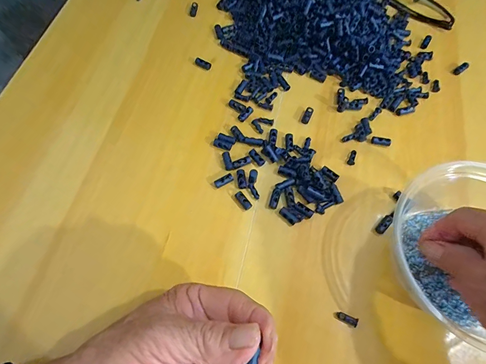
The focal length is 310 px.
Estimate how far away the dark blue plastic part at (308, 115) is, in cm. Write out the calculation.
Opposite edges: (310, 107), (303, 123)
Physical span ≈ 1.9 cm
Span in pixels = sqrt((310 - 303)^2 + (123 - 107)^2) = 17 px
Distance = focal length * physical span / span in pixels = 310 * 1.9 / 17 = 34.6 cm
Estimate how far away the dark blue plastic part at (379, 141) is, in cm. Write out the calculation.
Opposite edges: (370, 140), (391, 143)
Physical span ≈ 2.1 cm
Span in pixels = sqrt((391 - 370)^2 + (143 - 140)^2) = 21 px
Distance = focal length * physical span / span in pixels = 310 * 2.1 / 21 = 31.0 cm
